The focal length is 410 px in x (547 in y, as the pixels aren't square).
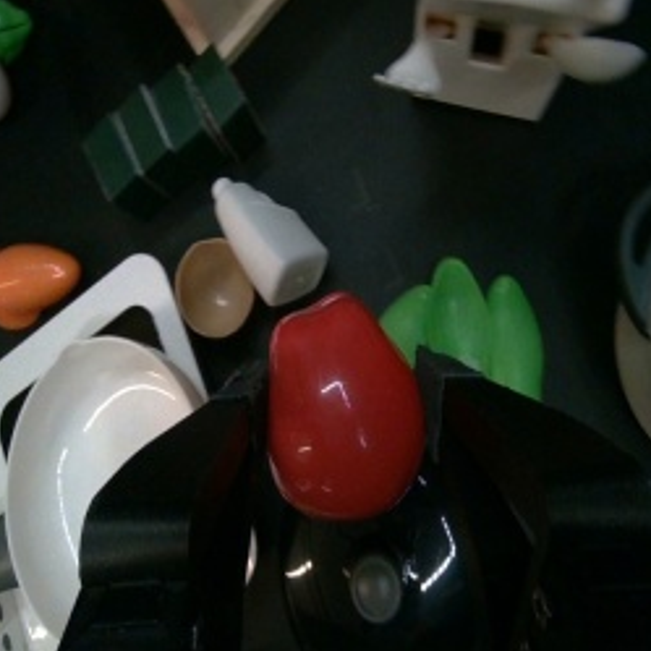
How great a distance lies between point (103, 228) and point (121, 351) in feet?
0.333

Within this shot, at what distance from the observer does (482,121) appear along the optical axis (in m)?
0.235

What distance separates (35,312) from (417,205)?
0.252 m

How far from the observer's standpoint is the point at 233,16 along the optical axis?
0.256 metres

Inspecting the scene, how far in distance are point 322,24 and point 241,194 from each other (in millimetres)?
105

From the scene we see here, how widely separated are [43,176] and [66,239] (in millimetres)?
42

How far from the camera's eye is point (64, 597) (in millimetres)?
208

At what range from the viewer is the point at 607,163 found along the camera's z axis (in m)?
0.221

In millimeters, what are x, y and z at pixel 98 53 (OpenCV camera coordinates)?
(-162, -145, 289)

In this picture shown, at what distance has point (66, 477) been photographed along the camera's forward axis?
22.1 centimetres

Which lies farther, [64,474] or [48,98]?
[48,98]

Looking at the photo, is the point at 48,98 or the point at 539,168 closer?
the point at 539,168

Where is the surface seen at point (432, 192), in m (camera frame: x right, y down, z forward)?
(0.062, -0.057, 0.236)

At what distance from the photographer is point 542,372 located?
0.212 m

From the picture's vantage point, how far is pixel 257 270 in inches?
8.22

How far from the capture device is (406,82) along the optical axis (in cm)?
17.7

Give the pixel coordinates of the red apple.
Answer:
(343,403)
